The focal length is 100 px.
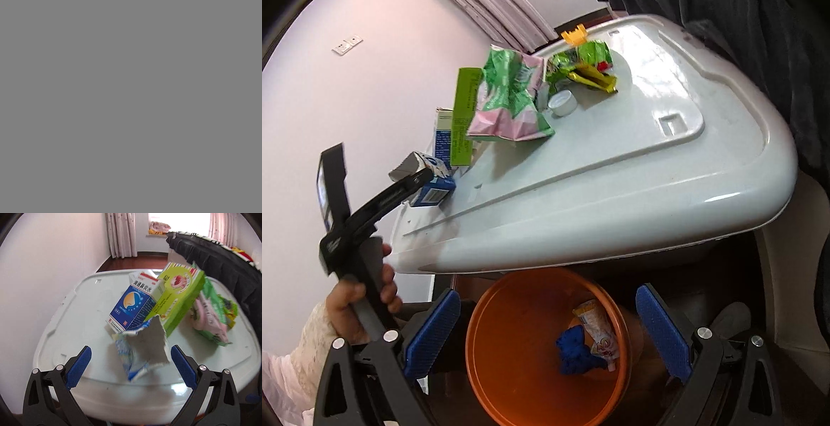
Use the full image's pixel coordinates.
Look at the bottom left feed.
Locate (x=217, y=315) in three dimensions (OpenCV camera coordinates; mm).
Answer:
(137, -6, 117)

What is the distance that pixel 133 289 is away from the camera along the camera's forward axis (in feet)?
0.540

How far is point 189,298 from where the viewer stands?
132 millimetres

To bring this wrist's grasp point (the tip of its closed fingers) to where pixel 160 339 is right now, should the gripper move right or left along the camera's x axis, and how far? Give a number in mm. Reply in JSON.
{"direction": "right", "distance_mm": 32}

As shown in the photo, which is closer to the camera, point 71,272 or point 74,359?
point 74,359

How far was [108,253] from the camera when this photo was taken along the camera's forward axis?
151.8 centimetres

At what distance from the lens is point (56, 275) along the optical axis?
482 millimetres

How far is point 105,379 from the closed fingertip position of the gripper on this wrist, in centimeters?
7.5

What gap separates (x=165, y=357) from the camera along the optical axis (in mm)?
100

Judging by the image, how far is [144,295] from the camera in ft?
0.497

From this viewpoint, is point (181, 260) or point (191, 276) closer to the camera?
point (191, 276)

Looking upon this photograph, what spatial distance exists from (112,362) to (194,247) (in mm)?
809

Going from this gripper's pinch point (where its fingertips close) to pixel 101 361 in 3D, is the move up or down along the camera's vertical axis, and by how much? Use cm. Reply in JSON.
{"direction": "down", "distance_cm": 3.9}

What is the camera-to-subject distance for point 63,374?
56 mm

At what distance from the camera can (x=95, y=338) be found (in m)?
0.189

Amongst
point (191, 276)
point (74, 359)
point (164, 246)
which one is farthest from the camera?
point (164, 246)

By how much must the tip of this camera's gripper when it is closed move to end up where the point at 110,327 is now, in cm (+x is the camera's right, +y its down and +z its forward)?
(-4.4, -1.8, 7.5)

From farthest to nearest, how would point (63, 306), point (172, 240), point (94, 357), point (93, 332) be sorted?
point (172, 240) > point (63, 306) > point (93, 332) > point (94, 357)

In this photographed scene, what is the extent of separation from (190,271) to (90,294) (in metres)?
0.277

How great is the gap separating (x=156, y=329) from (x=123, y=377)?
95mm

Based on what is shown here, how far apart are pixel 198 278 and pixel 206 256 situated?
50.0cm

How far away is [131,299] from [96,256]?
4.228 ft

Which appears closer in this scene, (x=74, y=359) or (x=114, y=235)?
(x=74, y=359)

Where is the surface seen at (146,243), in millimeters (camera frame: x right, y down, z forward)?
(300, -1513, 1569)

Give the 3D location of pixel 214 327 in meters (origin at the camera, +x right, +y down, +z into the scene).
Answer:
(0.127, 0.013, 0.114)

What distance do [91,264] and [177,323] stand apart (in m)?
1.172

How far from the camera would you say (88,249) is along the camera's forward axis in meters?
0.839
